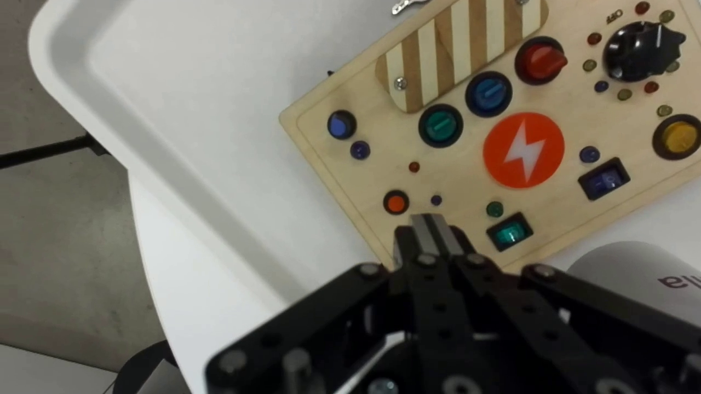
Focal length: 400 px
Question: If the left arm grips the orange disc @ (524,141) across its width and the right arm grips the small red button @ (544,59) the same way, which arm's gripper is open narrower, right arm or left arm?
Options: right arm | left arm
Answer: right arm

Question: Scanning the photo from top to bottom, do you reach the small red button @ (544,59) after the orange disc?
Options: no | yes
Answer: no

Question: As a diptych made by cutting this image in two, which panel omits the orange disc, right or left?
Options: left | right
Answer: left

Question: Which side of the image is free of the orange disc, left or right?
Options: left | right
Answer: left

Question: Hooking the small red button @ (544,59) and towing it leftward across the picture would take it which way, toward the centre or away from the centre?
Options: toward the centre | away from the centre
Answer: toward the centre

Question: Along a one-metre shelf, which could you line up more of, end to end: the small red button @ (544,59) or the orange disc?
Options: the small red button | the orange disc
Answer: the small red button

